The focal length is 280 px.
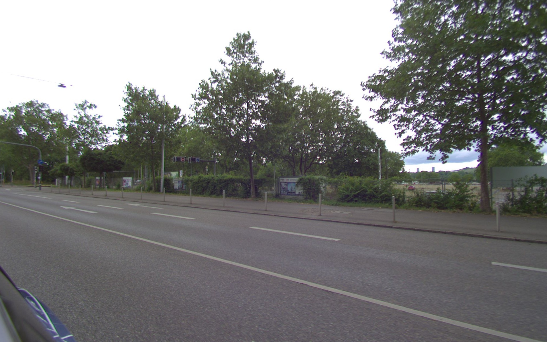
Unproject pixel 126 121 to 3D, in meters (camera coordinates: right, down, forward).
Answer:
(-13.40, -4.43, 26.78)

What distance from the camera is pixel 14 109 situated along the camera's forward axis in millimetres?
55751

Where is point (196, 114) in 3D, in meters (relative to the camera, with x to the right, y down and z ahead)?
(-5.16, -3.83, 20.20)

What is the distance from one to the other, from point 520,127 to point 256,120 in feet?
41.1

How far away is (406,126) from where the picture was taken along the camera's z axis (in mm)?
14122

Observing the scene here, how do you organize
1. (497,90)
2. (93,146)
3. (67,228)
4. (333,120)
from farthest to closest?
(93,146)
(333,120)
(497,90)
(67,228)

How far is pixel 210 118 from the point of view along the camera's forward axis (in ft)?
57.8

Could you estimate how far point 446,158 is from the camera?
1441 cm

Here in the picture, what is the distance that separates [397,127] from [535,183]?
230 inches

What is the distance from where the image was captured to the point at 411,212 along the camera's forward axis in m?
12.3

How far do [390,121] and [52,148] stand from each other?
2820 inches

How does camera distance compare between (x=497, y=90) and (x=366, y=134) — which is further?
(x=366, y=134)

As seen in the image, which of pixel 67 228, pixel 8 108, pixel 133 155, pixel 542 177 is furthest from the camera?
pixel 8 108

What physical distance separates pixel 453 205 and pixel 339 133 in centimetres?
2729

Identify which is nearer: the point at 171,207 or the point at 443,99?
the point at 443,99

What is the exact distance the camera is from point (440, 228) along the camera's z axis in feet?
30.0

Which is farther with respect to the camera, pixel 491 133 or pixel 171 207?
pixel 171 207

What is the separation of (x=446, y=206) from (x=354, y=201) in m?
4.33

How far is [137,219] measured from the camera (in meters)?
11.1

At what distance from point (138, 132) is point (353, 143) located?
23.0 m

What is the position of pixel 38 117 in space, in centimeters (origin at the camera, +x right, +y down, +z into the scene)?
(-4592, -1020, 5647)

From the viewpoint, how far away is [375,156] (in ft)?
106

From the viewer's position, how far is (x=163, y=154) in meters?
26.6
